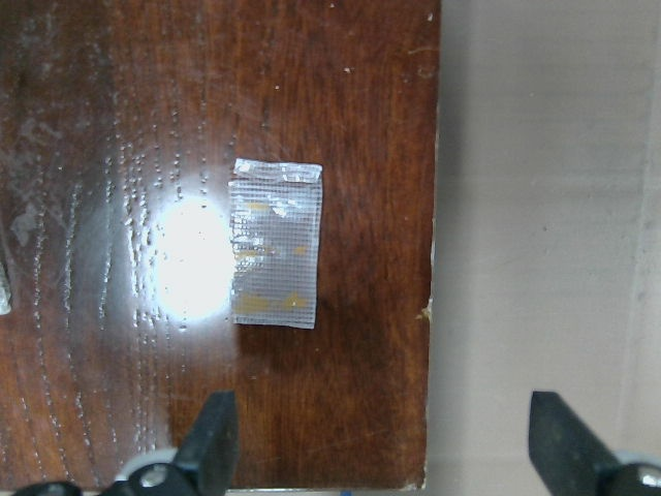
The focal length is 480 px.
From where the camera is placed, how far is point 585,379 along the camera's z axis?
1.285 ft

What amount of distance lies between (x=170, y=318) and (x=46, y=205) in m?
0.058

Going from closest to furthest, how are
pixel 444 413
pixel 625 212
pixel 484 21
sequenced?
pixel 484 21
pixel 625 212
pixel 444 413

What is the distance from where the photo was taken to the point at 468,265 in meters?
0.372

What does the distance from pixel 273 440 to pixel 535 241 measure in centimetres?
26.7

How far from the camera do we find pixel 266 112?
16.3cm

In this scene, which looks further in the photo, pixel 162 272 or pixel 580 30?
pixel 580 30

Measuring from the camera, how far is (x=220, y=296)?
0.173 metres

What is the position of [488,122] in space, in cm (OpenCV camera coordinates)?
(10.9, -9.1, 35.3)

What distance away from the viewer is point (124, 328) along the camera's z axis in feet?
0.574

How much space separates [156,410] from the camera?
18.0 cm

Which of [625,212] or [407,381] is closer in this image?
[407,381]

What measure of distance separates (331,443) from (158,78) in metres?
0.144

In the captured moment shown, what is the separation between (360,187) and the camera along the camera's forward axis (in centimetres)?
16.7

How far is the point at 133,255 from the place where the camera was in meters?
0.171

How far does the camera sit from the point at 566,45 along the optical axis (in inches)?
13.52

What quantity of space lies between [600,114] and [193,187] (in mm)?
314

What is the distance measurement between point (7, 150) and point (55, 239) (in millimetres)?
34

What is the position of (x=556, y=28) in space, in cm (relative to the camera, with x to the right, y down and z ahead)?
(15.4, -15.5, 34.1)

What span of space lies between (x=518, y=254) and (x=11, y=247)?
0.323 meters

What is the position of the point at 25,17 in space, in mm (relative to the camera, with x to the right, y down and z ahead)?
(-103, -76, 158)

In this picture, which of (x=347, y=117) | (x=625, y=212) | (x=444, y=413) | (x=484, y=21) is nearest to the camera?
(x=347, y=117)

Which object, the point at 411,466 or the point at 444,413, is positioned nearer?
the point at 411,466
